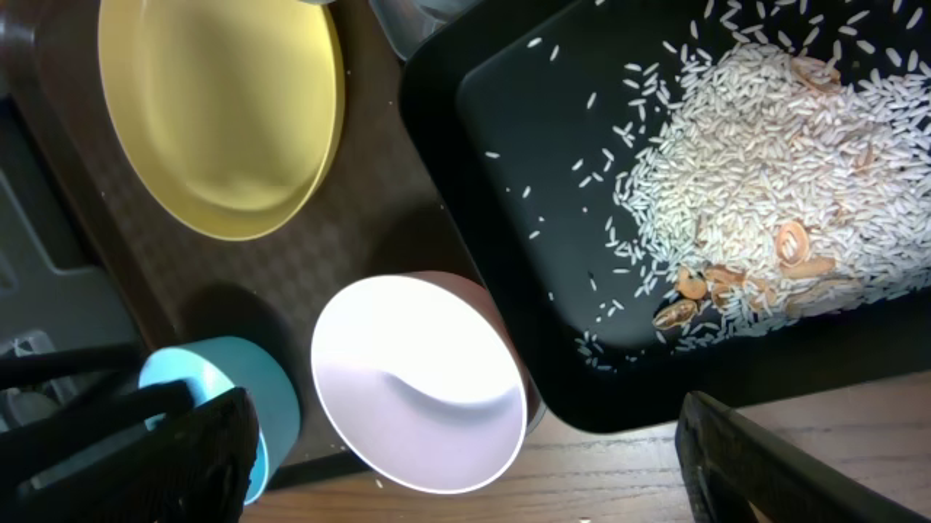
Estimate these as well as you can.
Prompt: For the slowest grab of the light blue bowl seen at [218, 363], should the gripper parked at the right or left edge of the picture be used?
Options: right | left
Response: right

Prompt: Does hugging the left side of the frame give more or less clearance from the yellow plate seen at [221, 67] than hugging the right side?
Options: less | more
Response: less

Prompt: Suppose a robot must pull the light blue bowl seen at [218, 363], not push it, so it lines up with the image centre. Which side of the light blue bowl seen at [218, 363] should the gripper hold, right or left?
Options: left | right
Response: right

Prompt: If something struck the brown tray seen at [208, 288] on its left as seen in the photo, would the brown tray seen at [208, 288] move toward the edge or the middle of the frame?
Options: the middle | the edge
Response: the middle

